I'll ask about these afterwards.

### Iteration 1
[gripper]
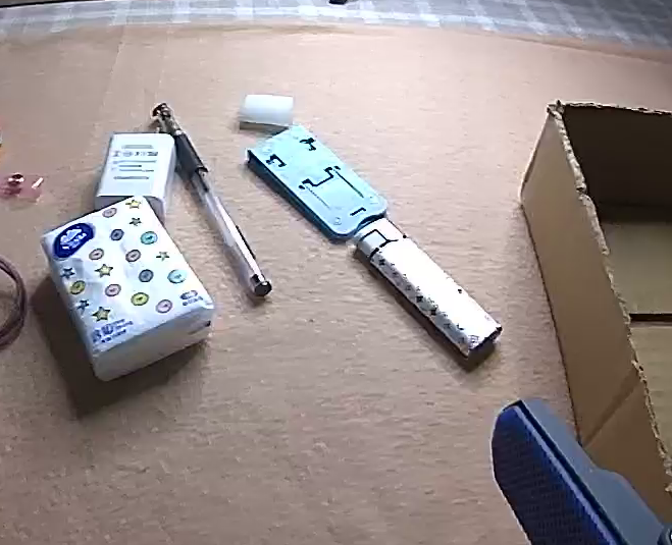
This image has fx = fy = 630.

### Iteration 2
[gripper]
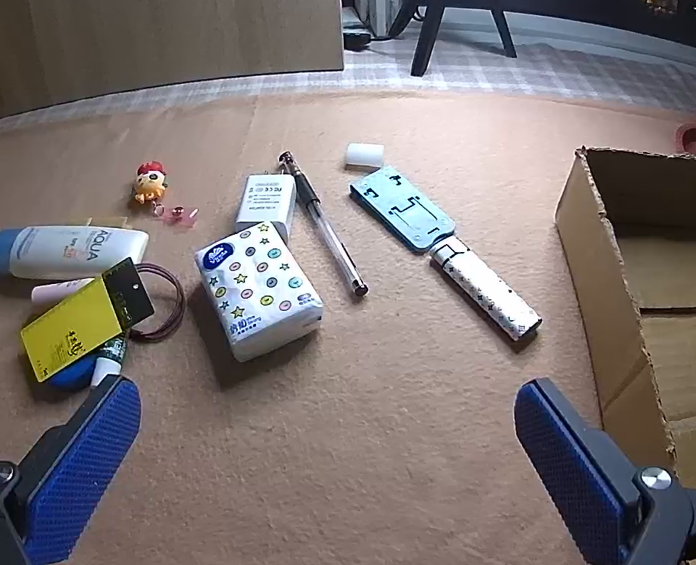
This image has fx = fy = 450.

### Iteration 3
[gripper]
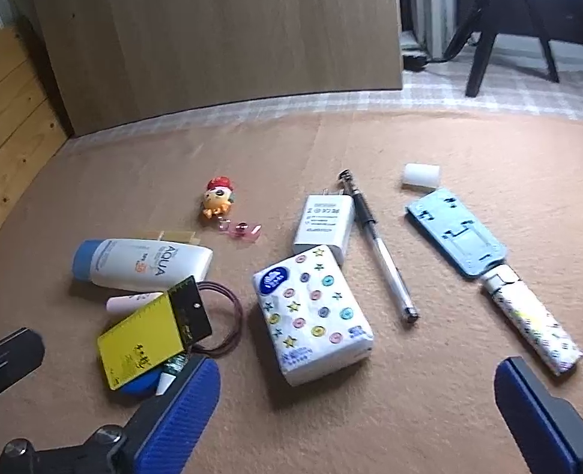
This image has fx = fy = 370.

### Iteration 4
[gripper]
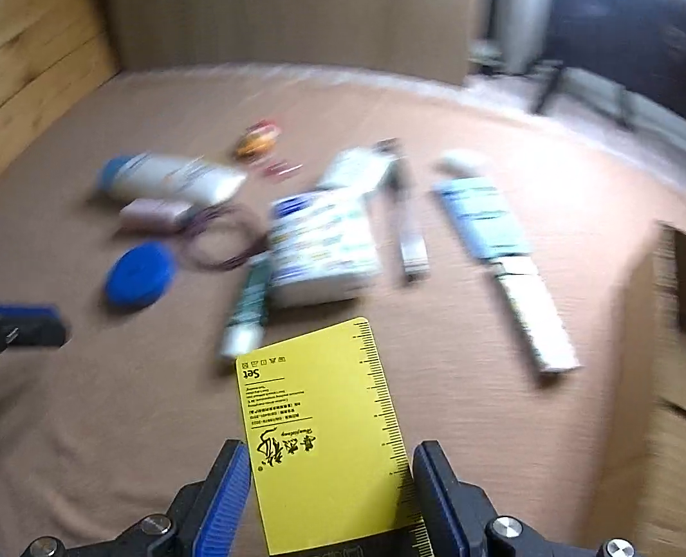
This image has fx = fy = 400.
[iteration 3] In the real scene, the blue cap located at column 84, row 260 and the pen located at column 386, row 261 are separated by 25.8 cm, point to point.
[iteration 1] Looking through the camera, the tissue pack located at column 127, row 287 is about 25.0 cm away.
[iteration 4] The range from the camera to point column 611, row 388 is 19.5 cm.
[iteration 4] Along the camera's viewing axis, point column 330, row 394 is 11.9 cm out.
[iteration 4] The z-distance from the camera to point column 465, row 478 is 17.5 cm.
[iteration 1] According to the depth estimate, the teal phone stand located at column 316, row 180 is 33.0 cm from the camera.
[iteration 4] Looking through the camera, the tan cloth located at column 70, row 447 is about 18.9 cm away.
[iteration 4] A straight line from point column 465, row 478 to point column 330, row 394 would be 10.7 cm long.
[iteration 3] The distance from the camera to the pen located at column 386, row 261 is 24.5 cm.
